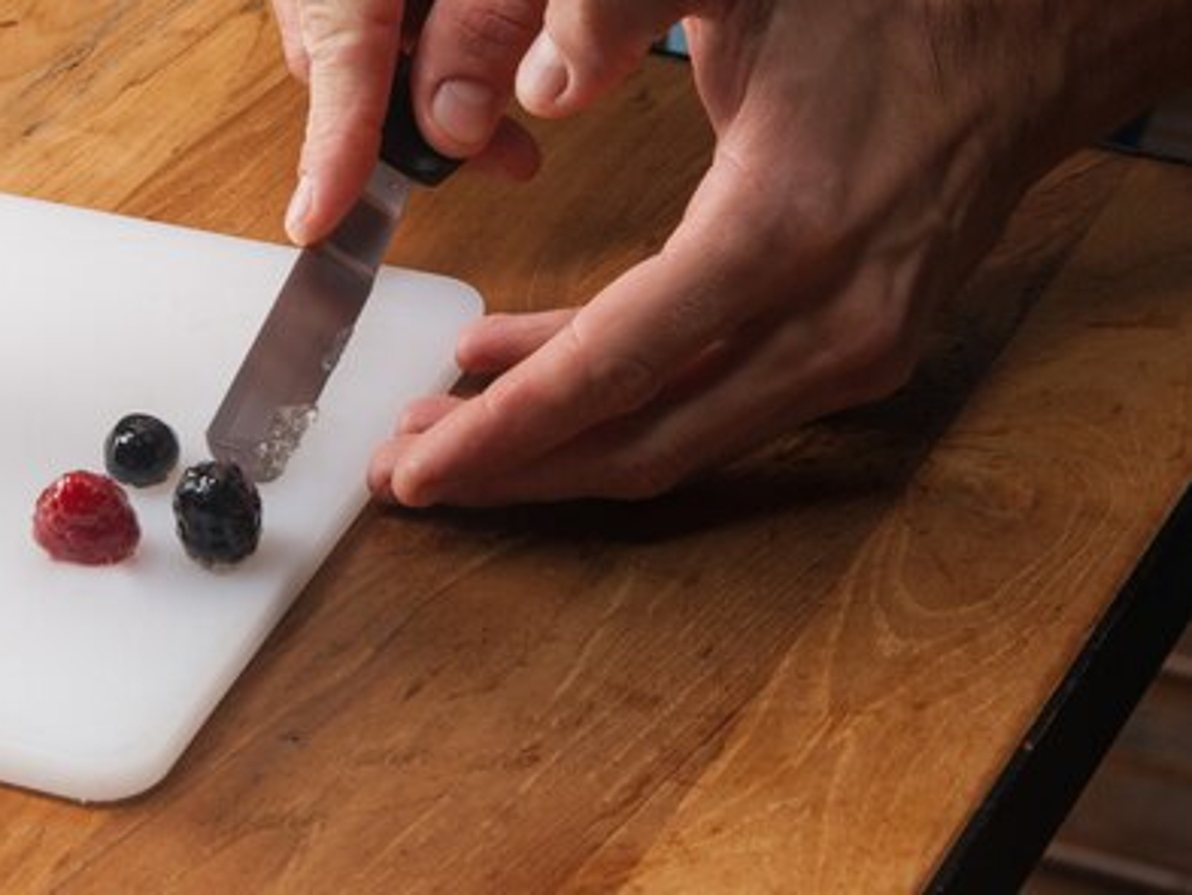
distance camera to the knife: 0.916 m
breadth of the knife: 0.016 m
